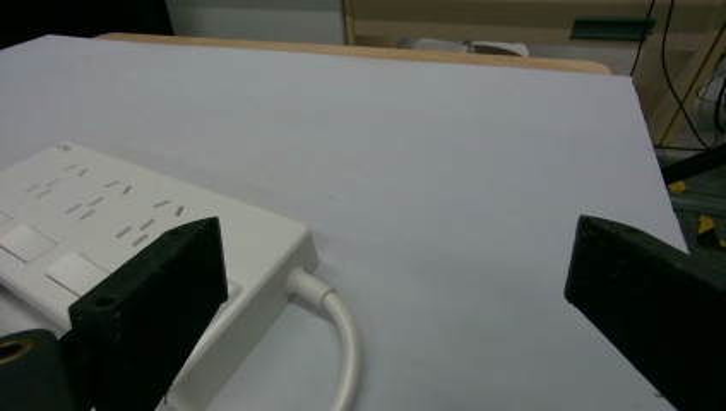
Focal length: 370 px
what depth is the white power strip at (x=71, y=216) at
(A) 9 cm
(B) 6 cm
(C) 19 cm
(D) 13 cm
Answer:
(C)
